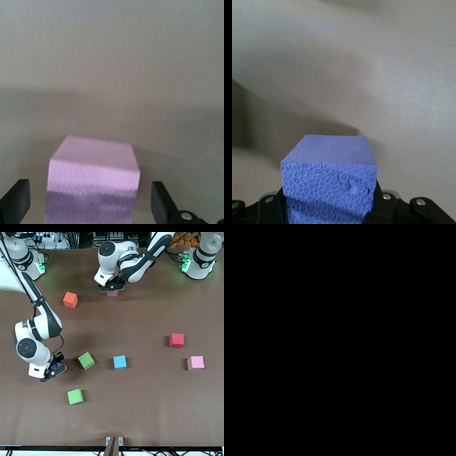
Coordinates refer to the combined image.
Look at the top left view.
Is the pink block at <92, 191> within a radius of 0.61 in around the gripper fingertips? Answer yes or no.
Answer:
No.
